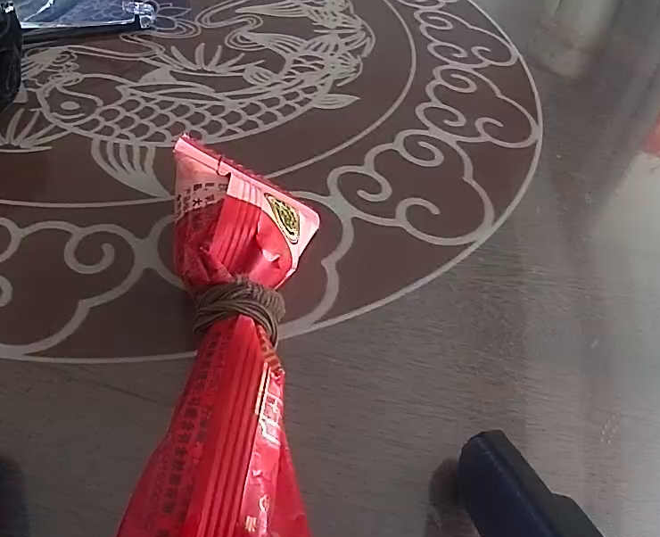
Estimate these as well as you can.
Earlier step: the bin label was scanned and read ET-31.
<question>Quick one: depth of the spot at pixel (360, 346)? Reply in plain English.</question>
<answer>13.3 cm.</answer>
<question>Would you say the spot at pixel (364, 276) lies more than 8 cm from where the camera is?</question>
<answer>yes</answer>
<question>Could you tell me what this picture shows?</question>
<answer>A red packet with its neck bound by a brown band sits on a dark tabletop decorated with a fish and swirling cloud designs.</answer>
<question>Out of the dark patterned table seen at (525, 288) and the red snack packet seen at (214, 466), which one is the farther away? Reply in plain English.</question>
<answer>The dark patterned table is the farther one.</answer>
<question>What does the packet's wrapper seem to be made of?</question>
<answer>Thin, shiny plastic film</answer>
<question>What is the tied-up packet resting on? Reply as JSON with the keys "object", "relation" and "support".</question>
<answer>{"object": "packet", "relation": "on", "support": "table"}</answer>
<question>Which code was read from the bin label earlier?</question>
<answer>ET-31</answer>
